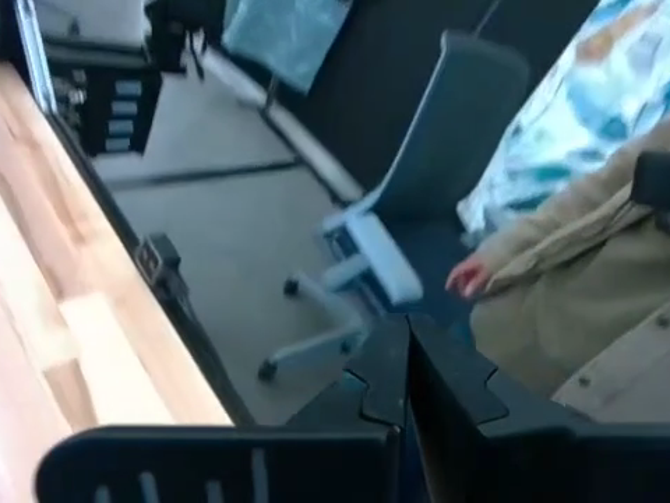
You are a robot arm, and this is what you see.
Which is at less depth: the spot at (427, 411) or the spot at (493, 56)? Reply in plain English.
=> The spot at (427, 411) is closer to the camera.
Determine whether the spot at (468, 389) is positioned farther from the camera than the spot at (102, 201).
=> No.
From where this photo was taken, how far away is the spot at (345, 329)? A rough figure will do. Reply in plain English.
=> It's roughly 164 centimeters from the lens.
